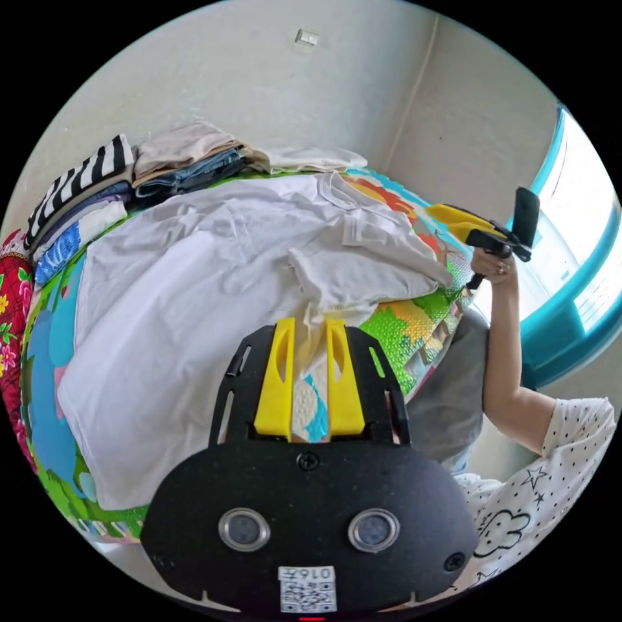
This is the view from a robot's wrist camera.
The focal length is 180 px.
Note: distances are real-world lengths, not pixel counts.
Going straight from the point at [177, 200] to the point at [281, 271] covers 393 millimeters.
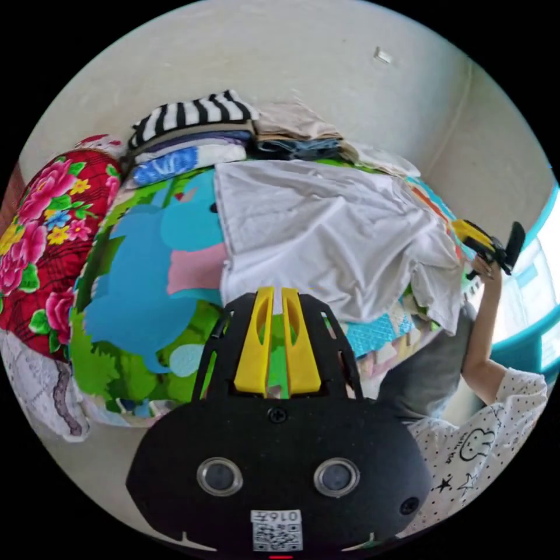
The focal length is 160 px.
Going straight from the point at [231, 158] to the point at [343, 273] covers 586 millimeters.
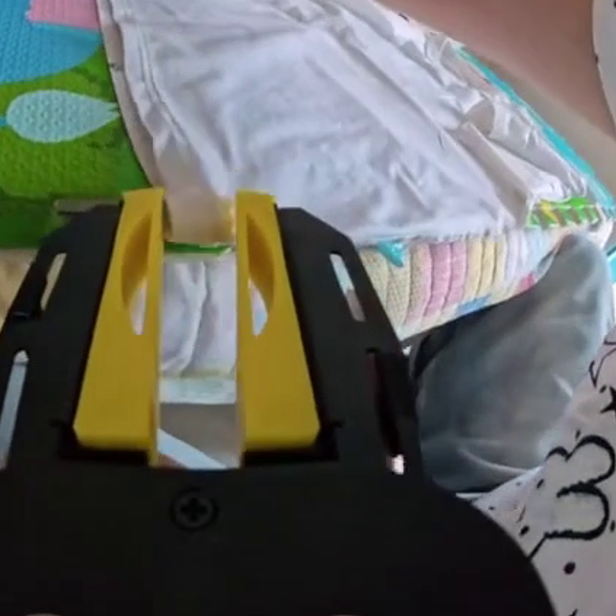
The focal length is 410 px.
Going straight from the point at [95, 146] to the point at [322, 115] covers 226 millimeters.
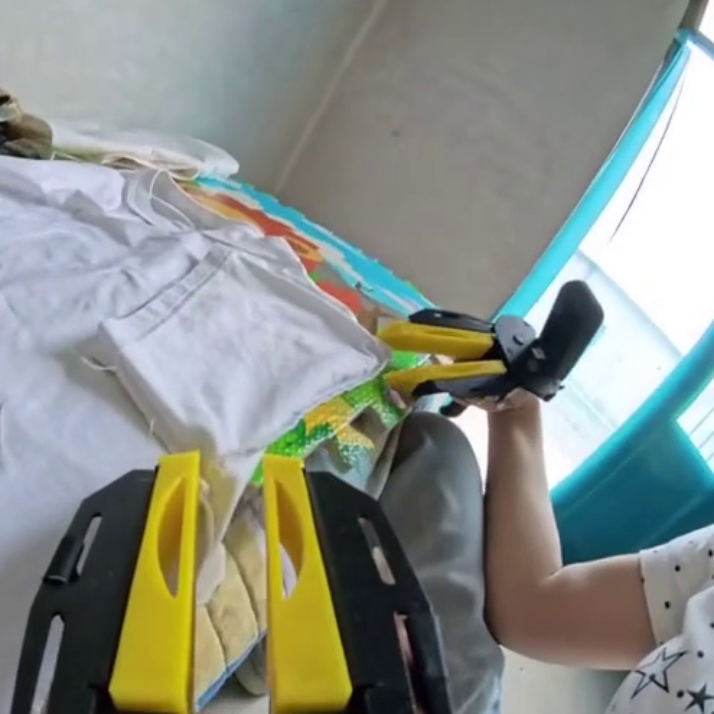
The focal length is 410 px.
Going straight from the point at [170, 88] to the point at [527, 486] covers 1552 millimeters.
